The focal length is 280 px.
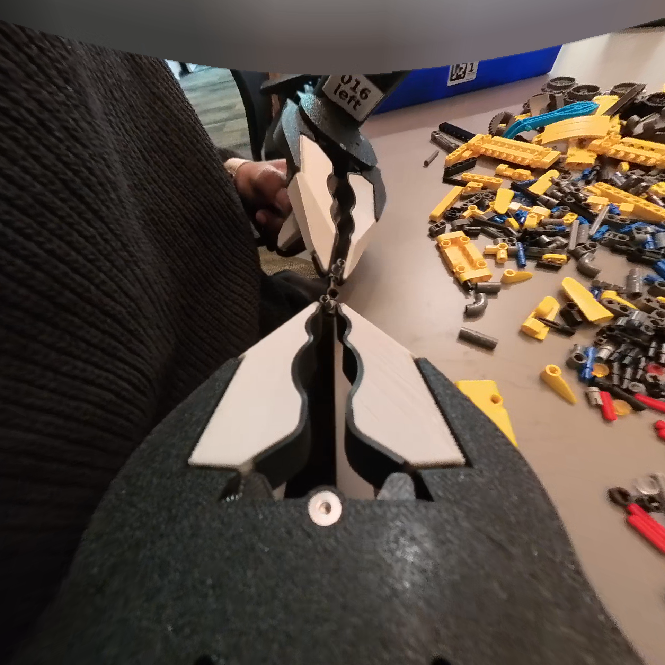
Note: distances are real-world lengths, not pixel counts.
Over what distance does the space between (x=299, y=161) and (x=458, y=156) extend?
236mm

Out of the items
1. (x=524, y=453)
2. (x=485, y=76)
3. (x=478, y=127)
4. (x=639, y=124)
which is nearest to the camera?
(x=524, y=453)

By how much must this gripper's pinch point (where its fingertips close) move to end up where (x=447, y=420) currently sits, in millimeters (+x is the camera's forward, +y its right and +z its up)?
(-79, 30, -38)

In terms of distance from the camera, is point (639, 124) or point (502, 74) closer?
point (639, 124)

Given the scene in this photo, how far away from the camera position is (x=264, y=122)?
1.07m

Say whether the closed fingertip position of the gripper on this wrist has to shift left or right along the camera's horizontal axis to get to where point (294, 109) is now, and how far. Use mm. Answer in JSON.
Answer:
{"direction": "left", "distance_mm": 27}

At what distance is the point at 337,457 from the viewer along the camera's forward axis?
16.4 cm

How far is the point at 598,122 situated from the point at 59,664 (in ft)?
1.51

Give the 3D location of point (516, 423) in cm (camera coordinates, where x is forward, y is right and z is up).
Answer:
(15.9, 10.5, -5.2)

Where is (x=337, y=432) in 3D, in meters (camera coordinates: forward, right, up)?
(0.172, 0.003, -0.061)

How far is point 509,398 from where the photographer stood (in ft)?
0.55

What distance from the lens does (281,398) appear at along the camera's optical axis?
80 millimetres

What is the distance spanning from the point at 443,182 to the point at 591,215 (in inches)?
5.31

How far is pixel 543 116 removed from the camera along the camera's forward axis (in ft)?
1.01

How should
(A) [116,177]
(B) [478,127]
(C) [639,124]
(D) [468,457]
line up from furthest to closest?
(B) [478,127] → (C) [639,124] → (A) [116,177] → (D) [468,457]

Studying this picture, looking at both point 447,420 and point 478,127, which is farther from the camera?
point 478,127

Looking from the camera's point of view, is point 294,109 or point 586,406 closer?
point 586,406

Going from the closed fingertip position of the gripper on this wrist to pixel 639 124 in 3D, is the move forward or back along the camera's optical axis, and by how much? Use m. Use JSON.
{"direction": "forward", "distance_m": 0.122}

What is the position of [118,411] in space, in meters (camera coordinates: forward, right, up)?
(0.120, -0.092, -0.034)

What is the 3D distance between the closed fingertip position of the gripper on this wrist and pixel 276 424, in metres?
0.09

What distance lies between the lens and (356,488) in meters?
0.15

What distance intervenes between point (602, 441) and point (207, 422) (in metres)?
0.19

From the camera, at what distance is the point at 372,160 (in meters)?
0.23

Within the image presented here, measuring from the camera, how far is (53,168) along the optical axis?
0.329 ft

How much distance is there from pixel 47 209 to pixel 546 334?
0.863ft

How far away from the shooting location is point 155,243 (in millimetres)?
154

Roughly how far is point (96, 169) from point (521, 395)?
242 mm
